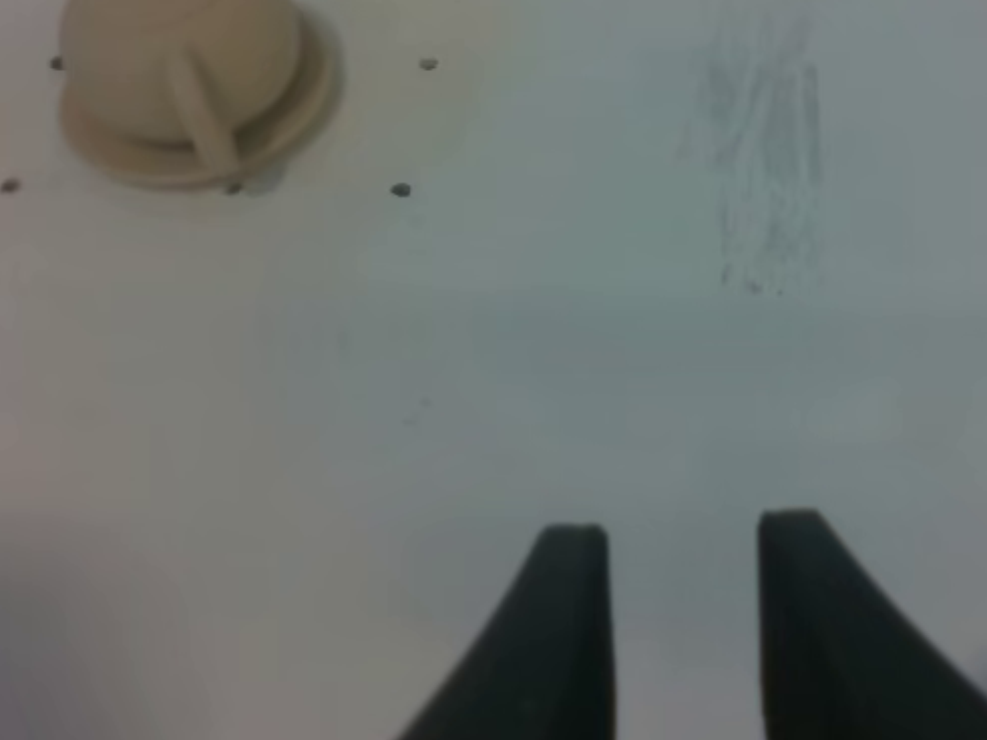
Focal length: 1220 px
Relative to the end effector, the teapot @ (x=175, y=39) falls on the left.
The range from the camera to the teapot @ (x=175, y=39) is 0.45 meters.
